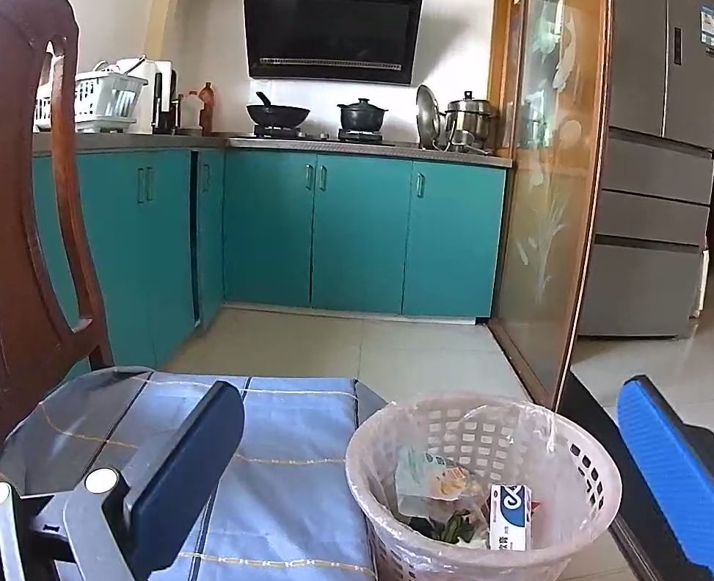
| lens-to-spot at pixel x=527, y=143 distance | 1.69 m |
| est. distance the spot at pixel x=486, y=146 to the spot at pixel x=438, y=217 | 0.56 m |
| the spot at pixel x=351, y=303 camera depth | 2.10 m |
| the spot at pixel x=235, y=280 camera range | 2.09 m |
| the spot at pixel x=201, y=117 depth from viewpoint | 2.23 m |
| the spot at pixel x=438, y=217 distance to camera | 1.96 m |
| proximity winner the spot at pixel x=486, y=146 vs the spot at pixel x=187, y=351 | The spot at pixel x=187, y=351 |
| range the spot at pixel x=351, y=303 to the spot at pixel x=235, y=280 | 0.56 m |
